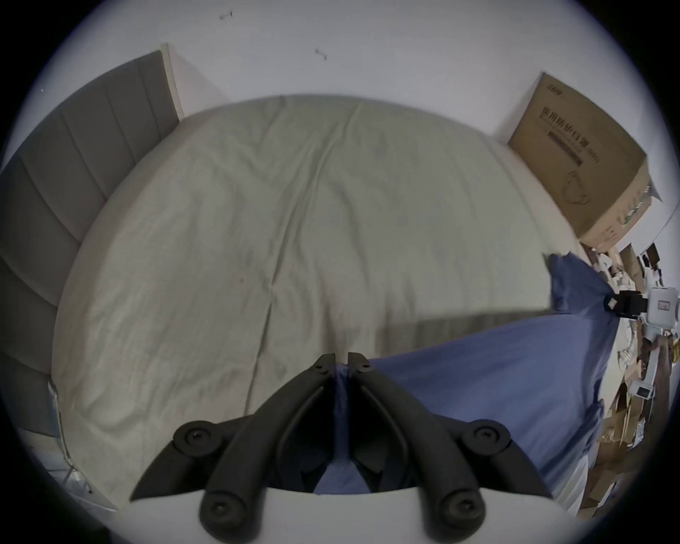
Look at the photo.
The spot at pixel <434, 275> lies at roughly 22 cm from the camera.
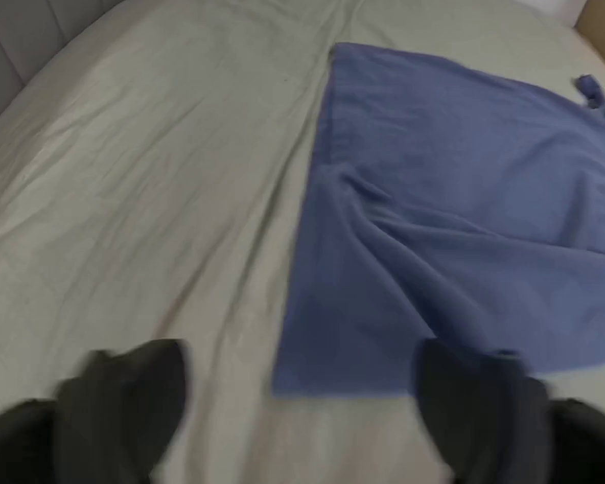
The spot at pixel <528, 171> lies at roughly 22 cm from the camera.
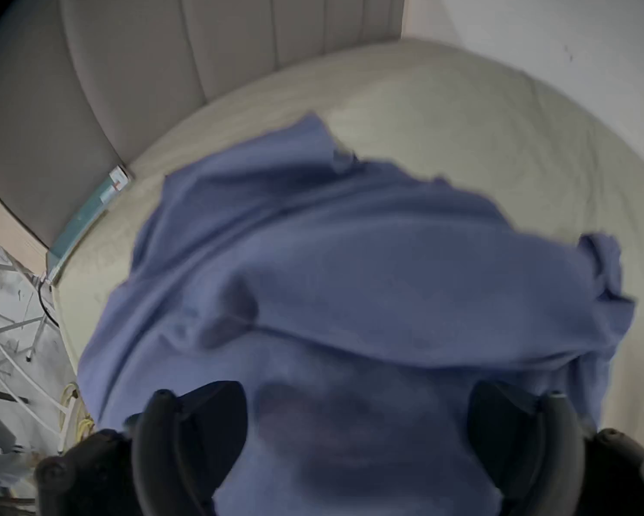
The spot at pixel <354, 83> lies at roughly 34 cm from the camera.
